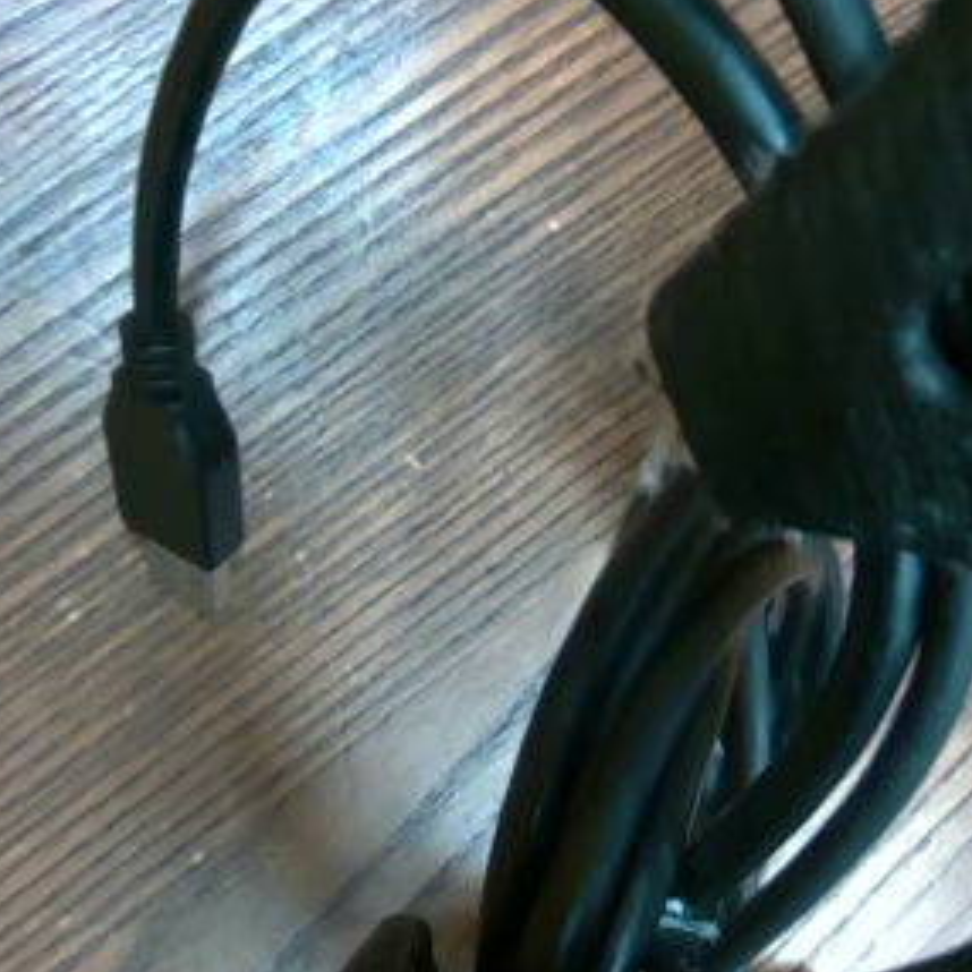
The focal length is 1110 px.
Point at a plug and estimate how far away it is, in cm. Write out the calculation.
Pixel: (171, 433)
Edges: (159, 335), (184, 558)
Size in the image = √((184 - 159)² + (558 - 335)²) = 224 px
Physical size ≈ 3.2 cm
Distance = focal length × physical size / size in the image = 1110 × 3.2 / 224 = 15.9 cm
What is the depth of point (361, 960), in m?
0.083
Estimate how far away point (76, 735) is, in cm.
16.2
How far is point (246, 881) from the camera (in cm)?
17.2
